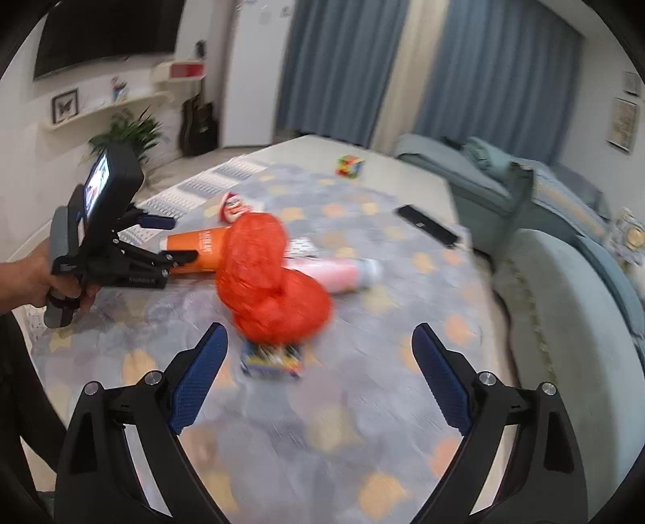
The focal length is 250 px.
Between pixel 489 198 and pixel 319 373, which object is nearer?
pixel 319 373

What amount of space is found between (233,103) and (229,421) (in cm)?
219.0

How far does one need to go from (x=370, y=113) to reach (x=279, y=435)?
233.1 cm

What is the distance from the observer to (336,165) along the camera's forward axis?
802 millimetres

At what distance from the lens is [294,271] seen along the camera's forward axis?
0.252m

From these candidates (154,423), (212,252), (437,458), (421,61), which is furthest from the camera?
(421,61)

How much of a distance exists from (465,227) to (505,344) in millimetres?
684

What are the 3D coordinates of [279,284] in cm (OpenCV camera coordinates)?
(-4.1, 2.2, 23.5)

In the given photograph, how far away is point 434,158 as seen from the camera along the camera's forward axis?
3.703 ft

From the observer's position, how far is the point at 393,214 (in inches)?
21.89

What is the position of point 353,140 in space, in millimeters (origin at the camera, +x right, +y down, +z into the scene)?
(291, -1132, 2118)

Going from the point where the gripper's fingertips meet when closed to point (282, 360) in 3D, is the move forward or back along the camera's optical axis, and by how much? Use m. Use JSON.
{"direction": "forward", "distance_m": 0.098}

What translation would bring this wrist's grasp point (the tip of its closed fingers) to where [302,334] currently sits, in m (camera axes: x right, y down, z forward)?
(-0.020, 0.033, 0.101)

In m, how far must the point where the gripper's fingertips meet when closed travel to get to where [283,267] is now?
0.125

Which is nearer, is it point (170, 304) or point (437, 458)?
point (437, 458)

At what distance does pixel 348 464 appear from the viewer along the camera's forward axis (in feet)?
0.556

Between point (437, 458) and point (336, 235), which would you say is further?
point (336, 235)

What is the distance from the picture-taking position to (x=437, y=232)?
1.728 feet

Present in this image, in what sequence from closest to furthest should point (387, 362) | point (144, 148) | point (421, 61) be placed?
point (387, 362) < point (144, 148) < point (421, 61)

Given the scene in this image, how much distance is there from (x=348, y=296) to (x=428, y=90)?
220.6cm

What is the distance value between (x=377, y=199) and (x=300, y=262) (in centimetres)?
37.2

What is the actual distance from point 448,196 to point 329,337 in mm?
779

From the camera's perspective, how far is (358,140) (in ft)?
6.900

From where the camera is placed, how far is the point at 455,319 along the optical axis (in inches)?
13.21

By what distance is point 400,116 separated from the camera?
1854 millimetres

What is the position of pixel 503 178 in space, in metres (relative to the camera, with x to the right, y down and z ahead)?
(1.096, -0.503, 1.147)

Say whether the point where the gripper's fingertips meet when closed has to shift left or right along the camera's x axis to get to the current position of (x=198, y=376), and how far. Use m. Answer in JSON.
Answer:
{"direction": "left", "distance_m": 0.048}
